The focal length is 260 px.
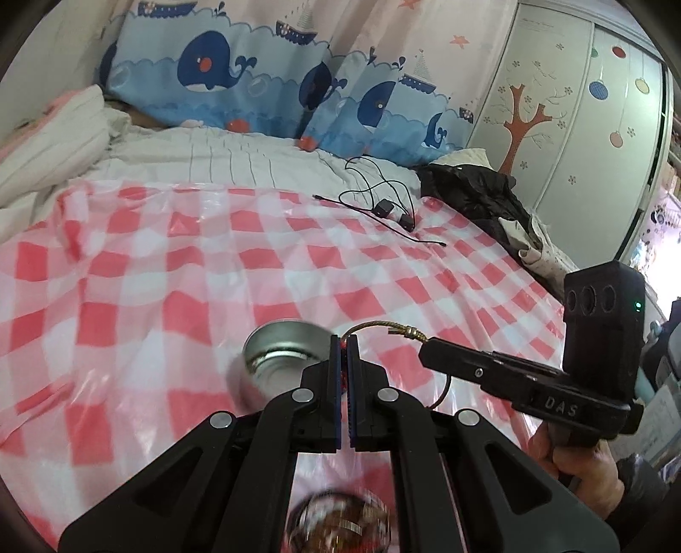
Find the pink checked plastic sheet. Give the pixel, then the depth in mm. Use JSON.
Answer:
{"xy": [170, 277], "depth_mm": 257}

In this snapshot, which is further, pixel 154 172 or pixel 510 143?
pixel 510 143

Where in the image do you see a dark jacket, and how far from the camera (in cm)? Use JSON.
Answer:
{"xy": [481, 192], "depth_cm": 76.2}

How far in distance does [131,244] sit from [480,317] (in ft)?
1.81

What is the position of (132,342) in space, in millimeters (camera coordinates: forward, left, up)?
(168, 176, -55)

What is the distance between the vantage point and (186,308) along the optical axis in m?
0.23

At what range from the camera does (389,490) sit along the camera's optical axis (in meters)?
0.17

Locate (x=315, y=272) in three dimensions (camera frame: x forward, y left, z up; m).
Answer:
(0.384, 0.034, 0.008)

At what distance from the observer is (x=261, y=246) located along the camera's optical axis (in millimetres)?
389

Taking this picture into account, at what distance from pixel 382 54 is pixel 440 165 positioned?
0.49 m

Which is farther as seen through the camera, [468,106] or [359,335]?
[468,106]

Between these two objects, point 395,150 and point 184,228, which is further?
point 395,150

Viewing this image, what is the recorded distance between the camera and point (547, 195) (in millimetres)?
1121

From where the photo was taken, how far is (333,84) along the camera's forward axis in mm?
750

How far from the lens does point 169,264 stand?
27.9 centimetres

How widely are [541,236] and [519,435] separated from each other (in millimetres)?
660

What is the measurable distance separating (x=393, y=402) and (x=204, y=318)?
0.23 meters

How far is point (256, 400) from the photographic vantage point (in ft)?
0.58

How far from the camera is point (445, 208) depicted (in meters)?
0.80

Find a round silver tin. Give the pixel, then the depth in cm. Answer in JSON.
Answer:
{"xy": [277, 362], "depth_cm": 24.1}
